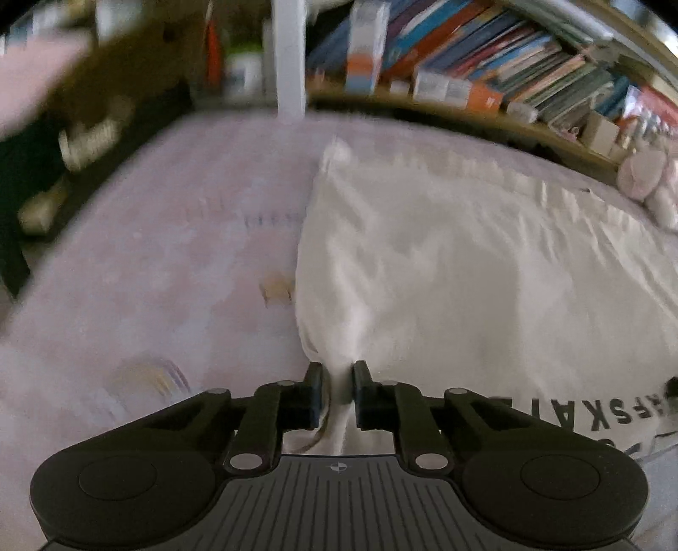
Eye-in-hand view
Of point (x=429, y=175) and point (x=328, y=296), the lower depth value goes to point (x=328, y=296).
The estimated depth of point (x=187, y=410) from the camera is 7.9 cm.
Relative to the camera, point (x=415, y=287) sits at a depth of 21.5 cm.
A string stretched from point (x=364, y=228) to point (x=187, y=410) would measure 19.6 cm.
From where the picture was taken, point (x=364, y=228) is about 24.4 cm away.
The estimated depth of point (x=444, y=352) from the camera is 19.0 cm.
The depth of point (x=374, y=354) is 18.2 cm.
